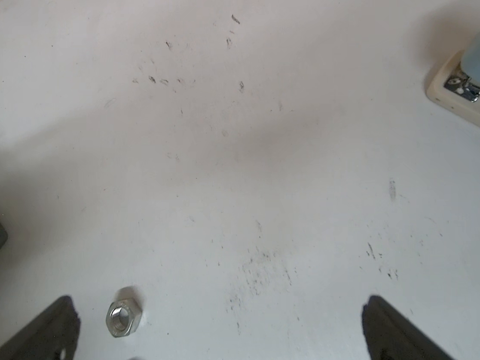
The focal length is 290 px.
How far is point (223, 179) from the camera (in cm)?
24.4
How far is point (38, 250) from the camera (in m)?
0.275
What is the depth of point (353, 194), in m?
0.215
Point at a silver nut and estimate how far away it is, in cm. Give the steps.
Position in the image: (125, 311)
Opposite edges: (106, 317), (140, 317)
Apparent size = 140 − 106 = 34 px
Real size ≈ 2.8 cm
Depth = focal length × real size ÷ apparent size = 290 × 2.8 ÷ 34 = 23.9 cm
